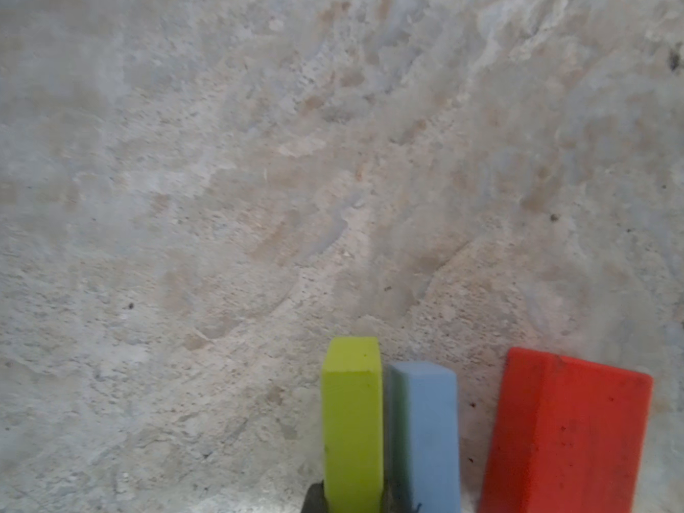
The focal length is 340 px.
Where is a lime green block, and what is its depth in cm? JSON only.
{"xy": [353, 367], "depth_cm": 8.4}
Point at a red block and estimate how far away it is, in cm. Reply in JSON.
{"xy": [561, 471], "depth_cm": 9.4}
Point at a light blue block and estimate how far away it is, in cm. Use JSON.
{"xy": [425, 383], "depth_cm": 9.6}
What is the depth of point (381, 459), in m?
0.084
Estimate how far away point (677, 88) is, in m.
0.126
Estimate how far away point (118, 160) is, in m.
0.129
